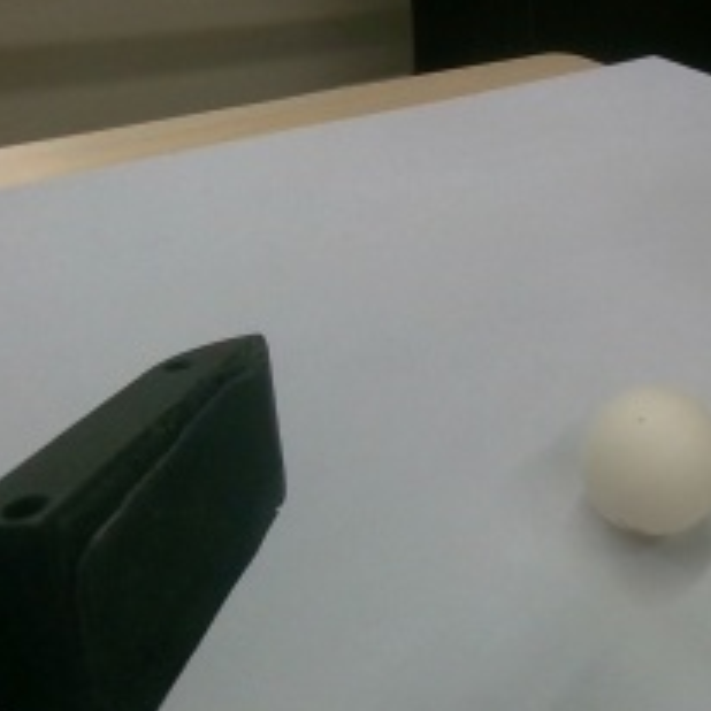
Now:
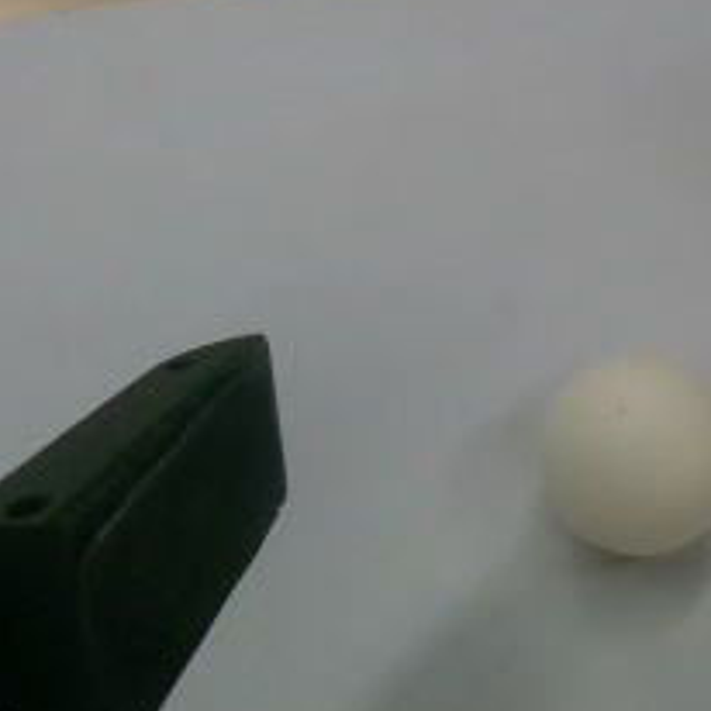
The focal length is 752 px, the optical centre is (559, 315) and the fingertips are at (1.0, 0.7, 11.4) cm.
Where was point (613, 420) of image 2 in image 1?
[634, 427]
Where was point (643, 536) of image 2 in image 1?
[659, 512]
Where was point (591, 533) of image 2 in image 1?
[619, 513]
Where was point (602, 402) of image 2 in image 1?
[625, 414]
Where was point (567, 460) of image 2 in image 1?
[599, 460]
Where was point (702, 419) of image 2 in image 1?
[702, 430]
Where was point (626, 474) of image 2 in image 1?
[645, 464]
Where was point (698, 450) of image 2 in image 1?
[700, 452]
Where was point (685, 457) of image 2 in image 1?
[690, 456]
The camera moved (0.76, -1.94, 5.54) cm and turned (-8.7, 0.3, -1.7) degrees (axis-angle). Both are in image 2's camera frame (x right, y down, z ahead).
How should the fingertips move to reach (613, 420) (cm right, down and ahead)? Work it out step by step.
In image 1: (634, 427)
Lens distortion: small
Without the rotation = (634, 427) rotated by (8.7, -0.3, 1.7) degrees = (628, 314)
Disparity in y = 314 - 420 = -106 px
Pixels from centre = 314 - 315 = -1 px
Depth = (focal length * move down - pixels from centre * move ahead) / disparity = (752 * (-1.94) - (-1) * 5.54) / (-106) = (-1458.88 - (-5.54)) / (-106) = -1453.34 / (-106) = 13.7 cm
Right of the camera = (x - centre x) * depth / focal length = (613 - 559) * 13.7 / 752 = 1.0 cm
Down from the camera = (y - centre y) * depth / focal length = (420 - 315) * 13.7 / 752 = 1.9 cm
Offset = (right, down, depth) - fingertips = (1.0, 1.9, 13.7) - (1.0, 0.7, 11.4) = (0.0, 1.2, 2.3) cm
Is that point where the fingertips would close? no
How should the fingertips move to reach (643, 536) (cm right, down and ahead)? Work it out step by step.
In image 1: (659, 512)
Lens distortion: small
Without the rotation = (659, 512) rotated by (8.7, -0.3, 1.7) degrees = (648, 396)
Disparity in y = 396 - 536 = -140 px
Pixels from centre = 396 - 315 = 81 px
Depth = (focal length * move down - pixels from centre * move ahead) / disparity = (752 * (-1.94) - 81 * 5.54) / (-140) = (-1458.88 - 448.74) / (-140) = -1907.62 / (-140) = 13.6 cm
Right of the camera = (x - centre x) * depth / focal length = (643 - 559) * 13.6 / 752 = 1.5 cm
Down from the camera = (y - centre y) * depth / focal length = (536 - 315) * 13.6 / 752 = 4.0 cm
Offset = (right, down, depth) - fingertips = (1.5, 4.0, 13.6) - (1.0, 0.7, 11.4) = (0.5, 3.3, 2.2) cm
Is that point where the fingertips would close? no
